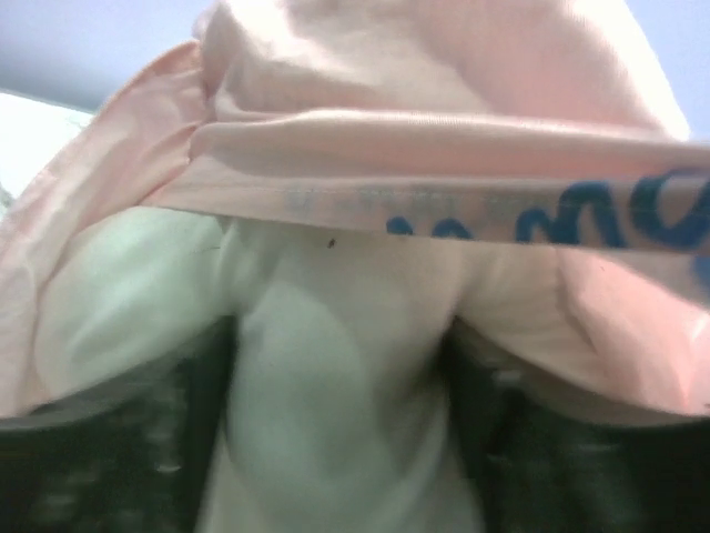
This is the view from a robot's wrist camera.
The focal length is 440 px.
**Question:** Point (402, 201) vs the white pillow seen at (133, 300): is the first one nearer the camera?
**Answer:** yes

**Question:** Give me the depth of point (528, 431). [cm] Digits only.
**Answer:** 7.7

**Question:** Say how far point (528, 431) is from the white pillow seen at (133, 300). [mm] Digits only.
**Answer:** 109

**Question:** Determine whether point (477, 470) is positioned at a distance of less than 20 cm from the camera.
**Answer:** yes

